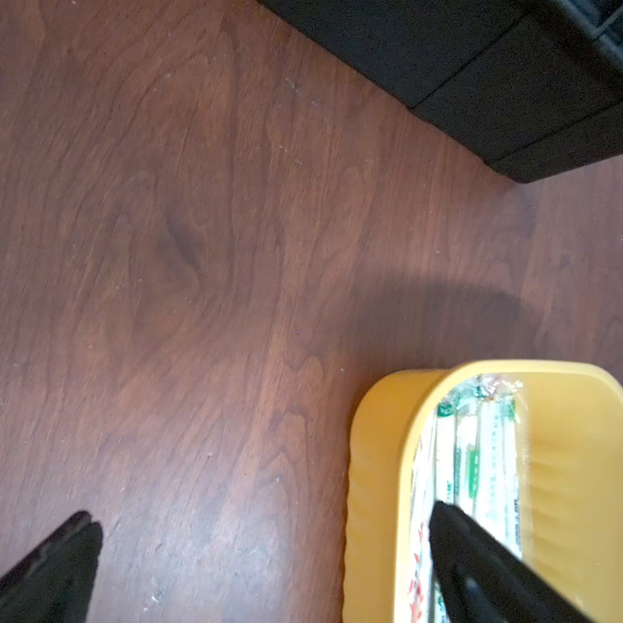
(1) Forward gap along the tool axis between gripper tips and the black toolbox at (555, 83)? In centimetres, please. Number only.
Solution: 13.9
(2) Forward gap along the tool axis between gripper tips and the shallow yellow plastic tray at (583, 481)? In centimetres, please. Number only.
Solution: 9.2
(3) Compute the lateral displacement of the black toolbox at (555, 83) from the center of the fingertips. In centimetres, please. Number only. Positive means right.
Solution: +14.0
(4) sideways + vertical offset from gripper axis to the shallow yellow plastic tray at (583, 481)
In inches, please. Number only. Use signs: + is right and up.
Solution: +7.9, -4.0
